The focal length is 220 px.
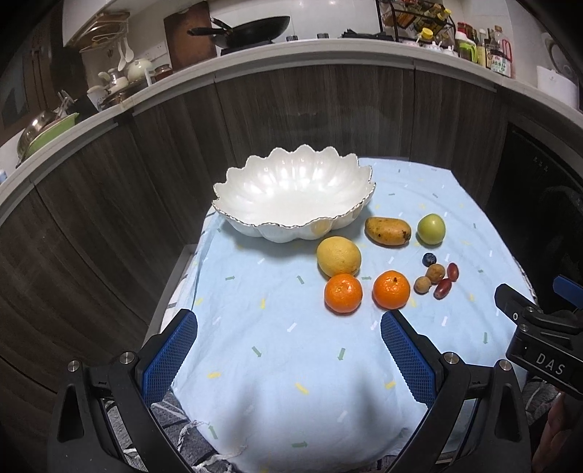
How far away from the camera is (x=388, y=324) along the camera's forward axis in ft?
0.32

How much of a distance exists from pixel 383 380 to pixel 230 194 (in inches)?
15.15

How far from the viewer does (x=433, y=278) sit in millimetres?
251

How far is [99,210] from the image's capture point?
0.50 metres

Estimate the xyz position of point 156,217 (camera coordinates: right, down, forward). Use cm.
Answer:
(-54.3, -12.3, 79.6)

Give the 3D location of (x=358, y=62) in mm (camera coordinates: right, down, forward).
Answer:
(190, -508, 432)

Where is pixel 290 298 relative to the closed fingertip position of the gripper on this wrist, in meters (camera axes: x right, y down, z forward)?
(0.002, 0.030, 0.149)

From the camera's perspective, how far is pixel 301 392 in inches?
7.58

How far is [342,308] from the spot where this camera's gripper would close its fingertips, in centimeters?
12.9

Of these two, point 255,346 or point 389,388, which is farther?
point 255,346

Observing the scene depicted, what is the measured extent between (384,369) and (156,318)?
2.793ft

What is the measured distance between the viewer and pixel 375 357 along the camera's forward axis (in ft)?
0.68

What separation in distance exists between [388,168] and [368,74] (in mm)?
294

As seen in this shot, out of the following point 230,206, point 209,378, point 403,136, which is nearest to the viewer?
point 209,378

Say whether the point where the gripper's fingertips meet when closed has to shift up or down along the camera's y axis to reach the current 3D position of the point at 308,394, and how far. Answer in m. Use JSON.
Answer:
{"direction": "down", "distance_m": 0.113}

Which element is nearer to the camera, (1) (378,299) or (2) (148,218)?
(1) (378,299)

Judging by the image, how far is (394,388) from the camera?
6.92 inches

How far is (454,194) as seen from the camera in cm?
37.9

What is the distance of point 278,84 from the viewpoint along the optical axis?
0.51 m

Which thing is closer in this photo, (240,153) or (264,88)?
(264,88)

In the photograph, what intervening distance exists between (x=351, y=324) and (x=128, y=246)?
74.8cm

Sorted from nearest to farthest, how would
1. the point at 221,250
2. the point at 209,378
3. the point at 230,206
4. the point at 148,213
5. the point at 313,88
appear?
the point at 209,378 → the point at 221,250 → the point at 230,206 → the point at 313,88 → the point at 148,213

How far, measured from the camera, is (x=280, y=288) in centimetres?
29.3

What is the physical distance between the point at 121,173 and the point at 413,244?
85.6 cm

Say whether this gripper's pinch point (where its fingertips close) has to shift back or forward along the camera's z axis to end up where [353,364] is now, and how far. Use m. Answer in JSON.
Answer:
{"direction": "forward", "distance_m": 0.075}

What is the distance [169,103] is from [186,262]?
0.73 m

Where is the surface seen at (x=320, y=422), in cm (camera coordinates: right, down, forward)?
(3.1, 16.8, 16.6)
